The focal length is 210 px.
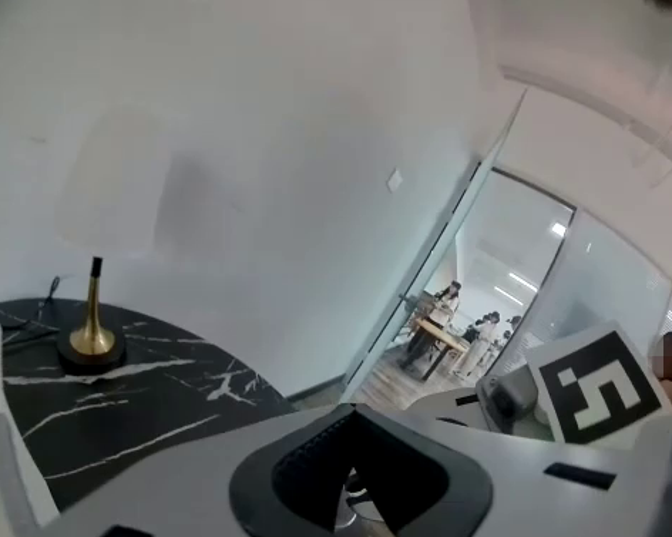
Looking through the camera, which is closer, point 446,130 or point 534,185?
point 446,130

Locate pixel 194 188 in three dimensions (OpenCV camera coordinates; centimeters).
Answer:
(-32.0, -18.7, 43.7)

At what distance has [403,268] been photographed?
58.11 inches

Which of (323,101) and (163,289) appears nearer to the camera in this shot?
(163,289)

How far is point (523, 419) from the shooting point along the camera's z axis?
0.08 meters

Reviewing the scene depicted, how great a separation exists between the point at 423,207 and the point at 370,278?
57.3cm

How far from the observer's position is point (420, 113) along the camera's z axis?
2.788 ft

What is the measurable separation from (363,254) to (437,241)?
97.5 centimetres

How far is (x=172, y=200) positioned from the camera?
0.41m

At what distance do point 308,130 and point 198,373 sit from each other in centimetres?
66.2

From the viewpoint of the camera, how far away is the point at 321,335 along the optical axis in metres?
1.09

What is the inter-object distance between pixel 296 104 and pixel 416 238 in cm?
112.8

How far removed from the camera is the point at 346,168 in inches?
28.79

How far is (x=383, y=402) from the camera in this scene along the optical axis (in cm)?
172.6

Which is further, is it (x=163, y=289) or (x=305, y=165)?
(x=305, y=165)

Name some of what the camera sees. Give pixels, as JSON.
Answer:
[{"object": "black marble table", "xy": [135, 402]}]

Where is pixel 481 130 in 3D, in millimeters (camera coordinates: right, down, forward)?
(1164, -1182, 1419)

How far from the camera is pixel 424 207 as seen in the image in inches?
50.98
